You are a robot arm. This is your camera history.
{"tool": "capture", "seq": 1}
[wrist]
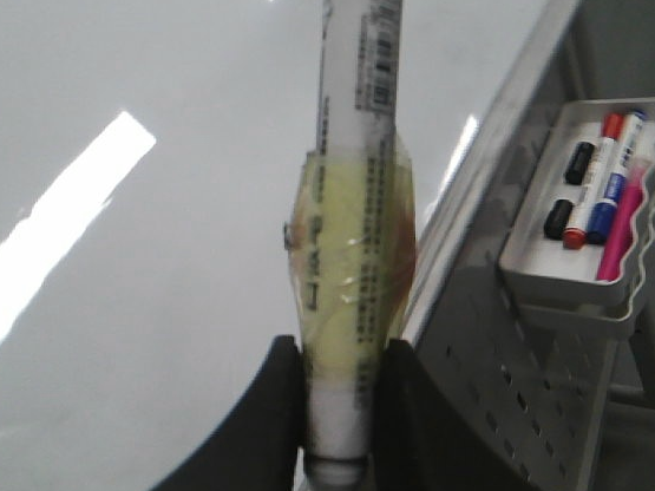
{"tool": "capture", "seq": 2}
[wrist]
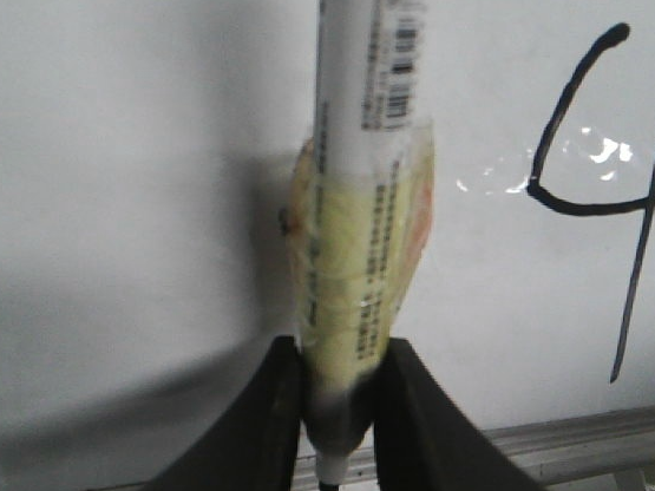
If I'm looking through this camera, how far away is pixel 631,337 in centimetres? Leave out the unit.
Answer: 18.4
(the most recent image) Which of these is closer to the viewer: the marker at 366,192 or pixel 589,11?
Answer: marker at 366,192
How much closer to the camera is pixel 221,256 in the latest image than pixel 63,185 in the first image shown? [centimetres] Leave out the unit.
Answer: 12.2
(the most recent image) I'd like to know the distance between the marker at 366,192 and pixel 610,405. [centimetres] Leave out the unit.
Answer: 14.6
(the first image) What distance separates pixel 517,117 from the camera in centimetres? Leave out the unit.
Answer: 31.8
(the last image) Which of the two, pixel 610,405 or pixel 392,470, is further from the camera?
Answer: pixel 610,405
